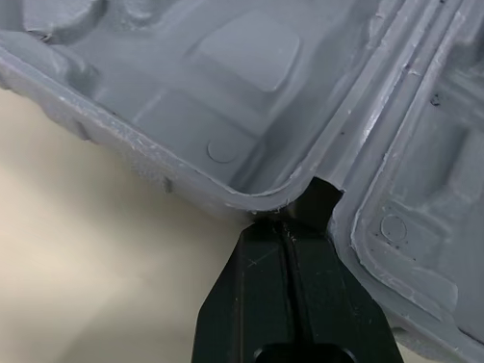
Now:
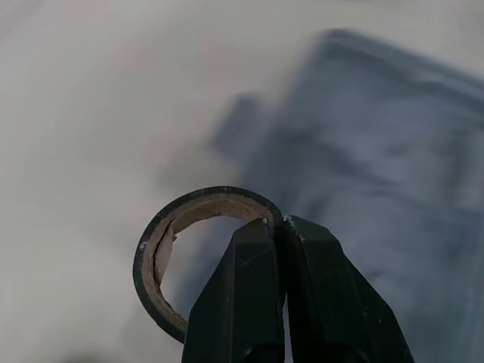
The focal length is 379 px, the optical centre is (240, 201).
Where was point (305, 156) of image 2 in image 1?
out of view
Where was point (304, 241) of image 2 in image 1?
on the gripper
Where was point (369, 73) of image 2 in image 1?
out of view
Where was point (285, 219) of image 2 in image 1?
on the gripper
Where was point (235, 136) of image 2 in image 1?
out of view
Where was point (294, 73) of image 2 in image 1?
out of view
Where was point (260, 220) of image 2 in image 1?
on the gripper
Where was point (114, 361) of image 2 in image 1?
out of view
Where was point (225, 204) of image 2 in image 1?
moved
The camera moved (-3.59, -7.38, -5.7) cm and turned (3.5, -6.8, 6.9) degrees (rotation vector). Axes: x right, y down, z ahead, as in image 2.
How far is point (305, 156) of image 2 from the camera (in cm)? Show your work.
Match in image 1: out of view, so can't triangulate
Depth: about 20.4 cm
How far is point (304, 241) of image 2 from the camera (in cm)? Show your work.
Match in image 1: it moves with the camera, so can't triangulate
Depth: about 7.7 cm
